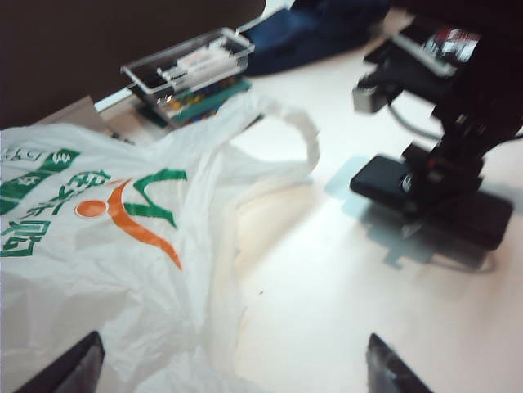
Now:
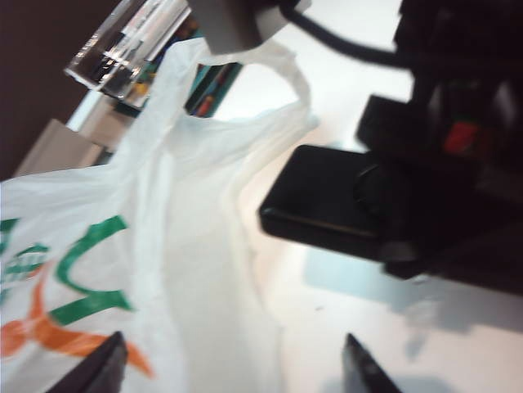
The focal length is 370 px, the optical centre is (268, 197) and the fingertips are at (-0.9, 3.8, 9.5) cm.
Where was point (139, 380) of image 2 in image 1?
[173, 267]
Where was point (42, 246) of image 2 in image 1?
[105, 173]
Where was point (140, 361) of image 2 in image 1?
[174, 257]
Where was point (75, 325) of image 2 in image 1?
[137, 218]
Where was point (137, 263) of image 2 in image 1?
[187, 203]
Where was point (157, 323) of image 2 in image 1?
[191, 241]
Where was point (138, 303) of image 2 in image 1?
[180, 225]
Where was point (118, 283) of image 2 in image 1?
[172, 208]
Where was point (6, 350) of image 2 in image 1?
[89, 213]
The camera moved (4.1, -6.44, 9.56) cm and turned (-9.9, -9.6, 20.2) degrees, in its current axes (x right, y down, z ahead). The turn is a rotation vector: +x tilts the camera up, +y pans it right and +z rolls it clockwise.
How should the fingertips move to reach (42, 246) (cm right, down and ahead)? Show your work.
In image 1: (105, 173)
Lens distortion: small
Without the rotation = (105, 173) rotated by (9.9, 9.6, -20.2) degrees = (163, 157)
Parallax in x = 163 - 42 = 121 px
Pixels from centre = 163 - 268 = -105 px
Depth = (focal length * move right - pixels from centre * move ahead) / parallax = (370 * 4.1 - (-105) * 9.56) / 121 = (1517 - (-1003.8)) / 121 = 2520.8 / 121 = 20.8 cm
Right of the camera = (x - centre x) * depth / focal length = (42 - 268) * 20.8 / 370 = -12.7 cm
Down from the camera = (y - centre y) * depth / focal length = (246 - 197) * 20.8 / 370 = 2.8 cm
From the fingertips = (right, down, depth) - fingertips = (-12.7, 2.8, 20.8) - (-0.9, 3.8, 9.5) = (-11.8, -1.0, 11.3) cm
Would closing now pinch that exact spot? no
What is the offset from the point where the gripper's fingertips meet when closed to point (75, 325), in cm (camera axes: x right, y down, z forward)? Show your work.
In image 1: (137, 218)
Lens distortion: small
Without the rotation = (137, 218) rotated by (9.9, 9.6, -20.2) degrees = (206, 187)
Parallax in y = 187 - 325 = -138 px
Pixels from centre = 187 - 197 = -10 px
Depth = (focal length * move down - pixels from centre * move ahead) / parallax = (370 * (-6.44) - (-10) * 9.56) / (-138) = (-2382.8 - (-95.6)) / (-138) = -2287.2 / (-138) = 16.6 cm
Right of the camera = (x - centre x) * depth / focal length = (75 - 268) * 16.6 / 370 = -8.7 cm
Down from the camera = (y - centre y) * depth / focal length = (325 - 197) * 16.6 / 370 = 5.7 cm
From the fingertips = (right, down, depth) - fingertips = (-8.7, 5.7, 16.6) - (-0.9, 3.8, 9.5) = (-7.8, 1.9, 7.1) cm
Would closing now pinch that exact spot? no
